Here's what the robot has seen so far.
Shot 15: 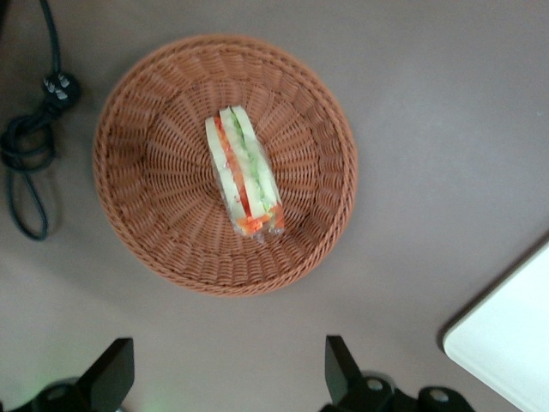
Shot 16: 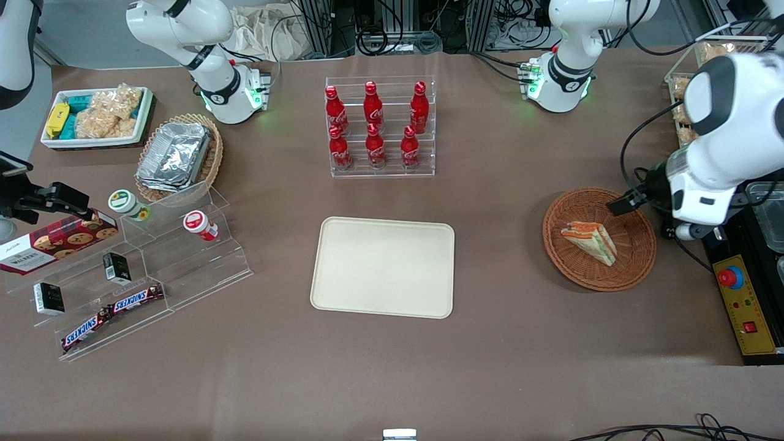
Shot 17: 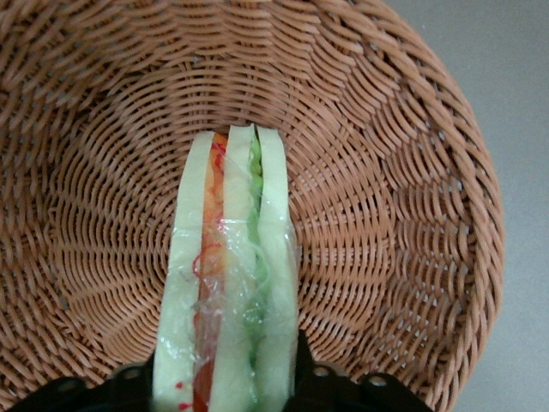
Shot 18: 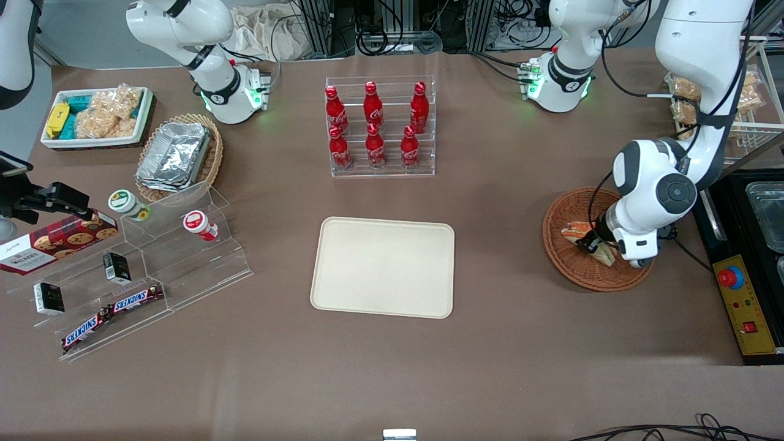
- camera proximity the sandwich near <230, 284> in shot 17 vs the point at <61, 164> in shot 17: sandwich near <230, 284> in shot 17
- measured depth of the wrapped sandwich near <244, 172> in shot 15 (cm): 32.1
